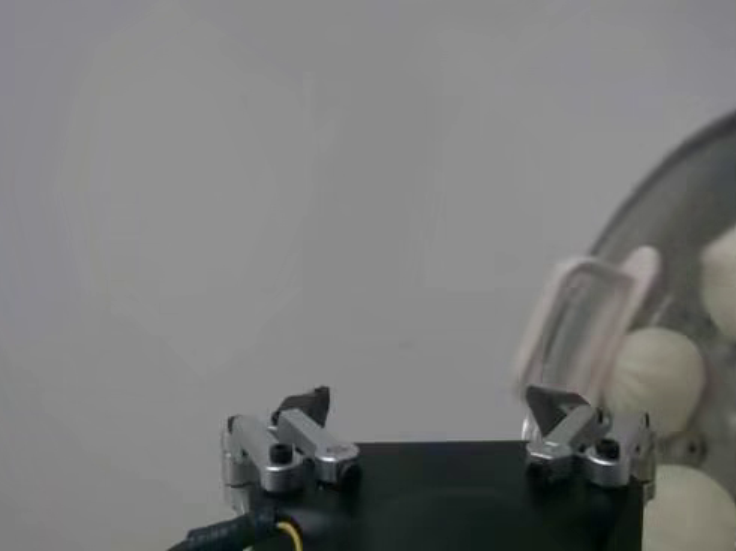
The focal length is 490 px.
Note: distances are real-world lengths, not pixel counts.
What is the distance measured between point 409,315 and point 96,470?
1.377ft

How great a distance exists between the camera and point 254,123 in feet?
1.936

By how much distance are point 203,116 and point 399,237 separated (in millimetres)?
272

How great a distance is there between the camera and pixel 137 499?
0.605 meters

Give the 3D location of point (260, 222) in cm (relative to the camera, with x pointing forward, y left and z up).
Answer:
(59.0, 12.5, 6.2)

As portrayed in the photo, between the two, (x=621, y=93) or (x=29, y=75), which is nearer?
(x=621, y=93)

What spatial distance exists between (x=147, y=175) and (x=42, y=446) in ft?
1.142

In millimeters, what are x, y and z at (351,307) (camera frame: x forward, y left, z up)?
(587, 18, -38)

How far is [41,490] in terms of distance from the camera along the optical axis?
2.008 ft

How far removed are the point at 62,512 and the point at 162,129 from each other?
47.4 centimetres

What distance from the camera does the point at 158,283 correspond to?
0.601m

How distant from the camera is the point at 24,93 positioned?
60.8 centimetres

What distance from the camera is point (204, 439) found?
1.967ft

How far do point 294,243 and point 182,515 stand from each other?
35.4 cm

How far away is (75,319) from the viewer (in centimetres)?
60.8

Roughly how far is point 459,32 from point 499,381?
1.365ft

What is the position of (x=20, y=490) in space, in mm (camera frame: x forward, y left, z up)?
(613, 415, -257)

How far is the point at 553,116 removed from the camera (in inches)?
22.48

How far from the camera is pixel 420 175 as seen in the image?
0.580 meters
